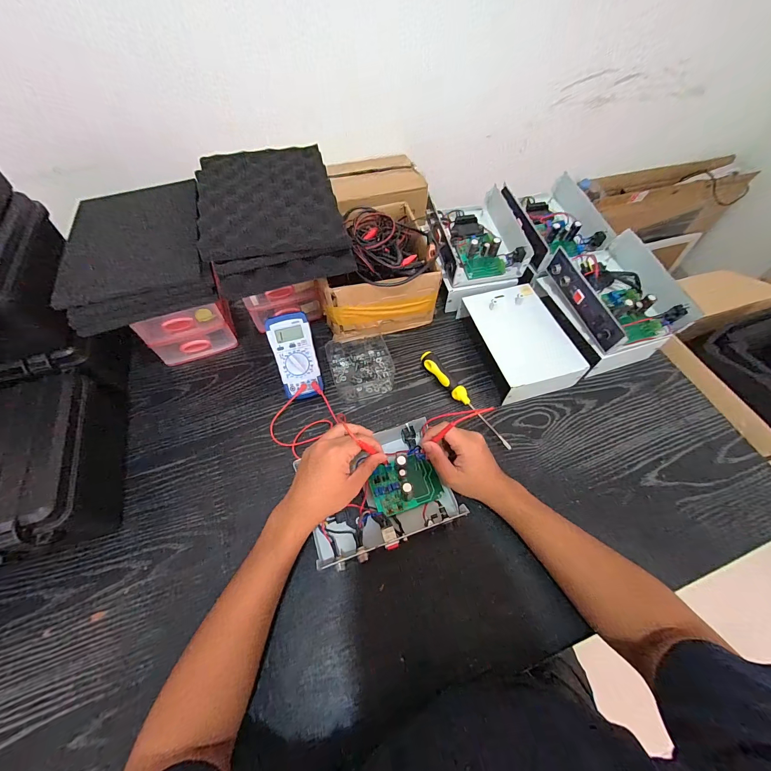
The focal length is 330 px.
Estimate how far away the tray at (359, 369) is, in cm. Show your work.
Edge pixels: (329, 368), (395, 368)
Physical size parallel to the image plane ~ 11.9 cm
Size in the image = 395 - 329 = 66 px
Distance from the camera = focal length * physical size / size in the image = 330 * 11.9 / 66 = 59.5 cm
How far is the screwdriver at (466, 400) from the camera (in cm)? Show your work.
Edge pixels: (422, 354), (511, 448)
Physical size parallel to the image plane ~ 22.1 cm
Size in the image = sqrt((511 - 422)**2 + (448 - 354)**2) = 129 px
Distance from the camera = focal length * physical size / size in the image = 330 * 22.1 / 129 = 56.5 cm
